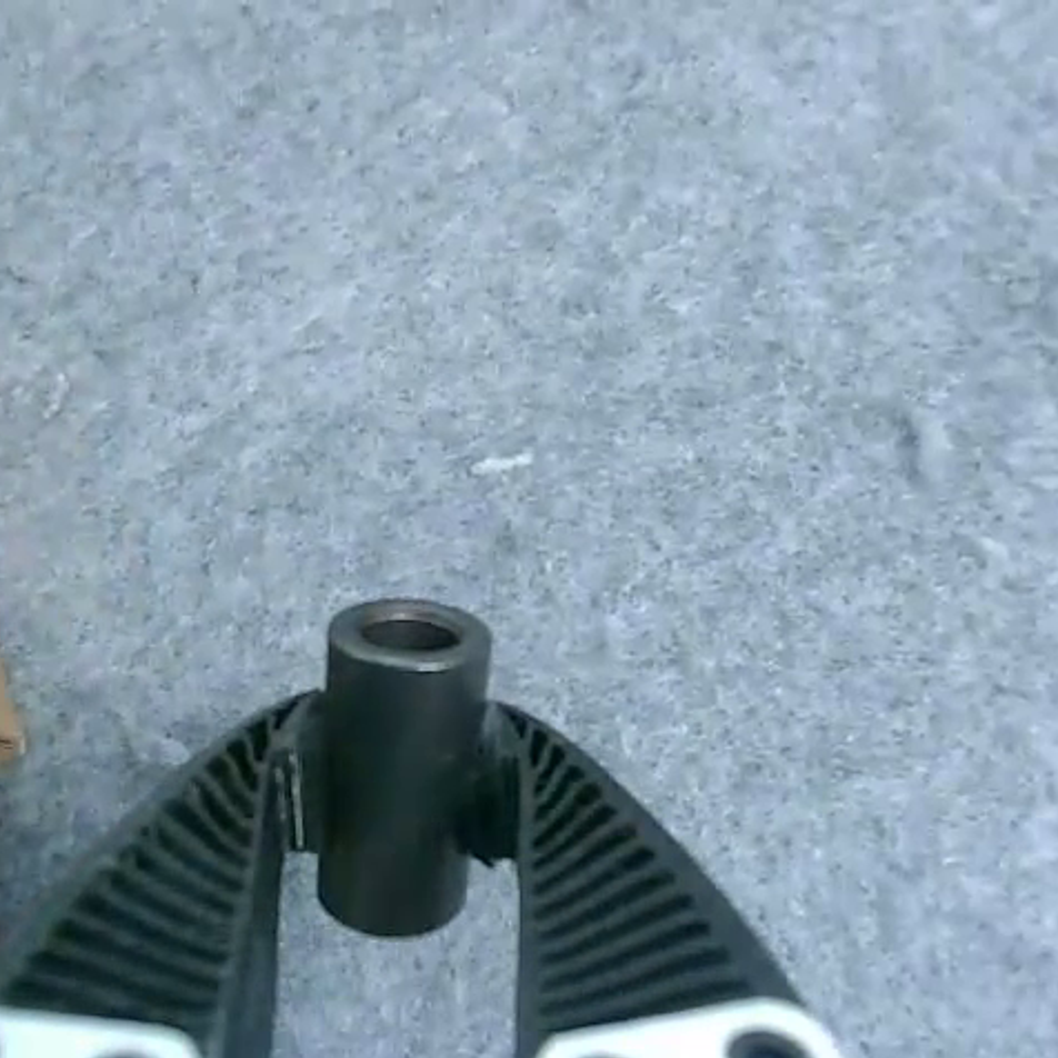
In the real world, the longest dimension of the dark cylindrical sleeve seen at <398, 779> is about 4 cm.
